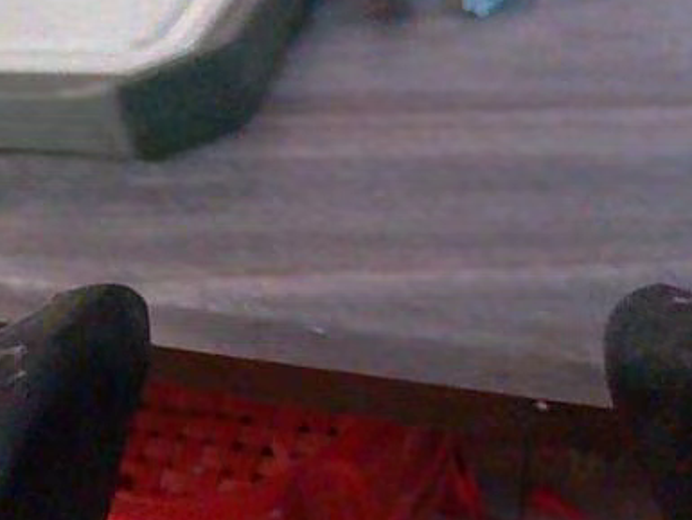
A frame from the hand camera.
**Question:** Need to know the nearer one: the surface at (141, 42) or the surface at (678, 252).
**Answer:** the surface at (678, 252)

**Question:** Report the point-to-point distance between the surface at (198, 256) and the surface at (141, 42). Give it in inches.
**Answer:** 2.4 inches

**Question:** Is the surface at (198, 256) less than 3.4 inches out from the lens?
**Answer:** nope

